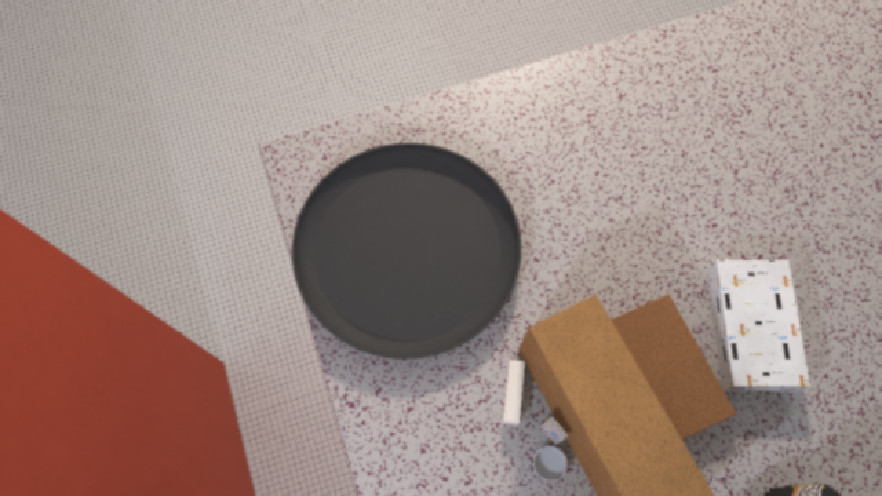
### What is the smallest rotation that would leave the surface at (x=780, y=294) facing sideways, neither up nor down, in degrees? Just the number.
90

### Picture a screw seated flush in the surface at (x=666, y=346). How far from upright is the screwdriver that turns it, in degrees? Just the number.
0

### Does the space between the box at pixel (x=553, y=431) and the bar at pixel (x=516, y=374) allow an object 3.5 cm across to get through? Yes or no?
no

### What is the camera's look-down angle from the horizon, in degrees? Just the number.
70

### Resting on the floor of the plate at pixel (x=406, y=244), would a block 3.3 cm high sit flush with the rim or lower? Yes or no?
no

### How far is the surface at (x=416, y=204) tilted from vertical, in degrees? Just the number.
90

